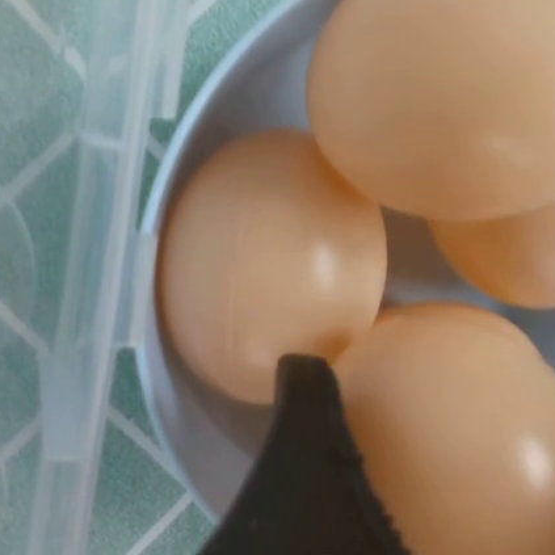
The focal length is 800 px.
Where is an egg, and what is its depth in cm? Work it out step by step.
Location: (272, 267)
Edge pixels: (185, 186), (342, 346)
Apparent size = √((342 − 185)² + (346 − 186)²) = 224 px
Physical size ≈ 3.8 cm
Depth = focal length × physical size ÷ apparent size = 800 × 3.8 ÷ 224 = 13.6 cm
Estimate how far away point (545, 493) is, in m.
0.108
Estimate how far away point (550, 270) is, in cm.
14.0
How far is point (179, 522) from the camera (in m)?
0.194
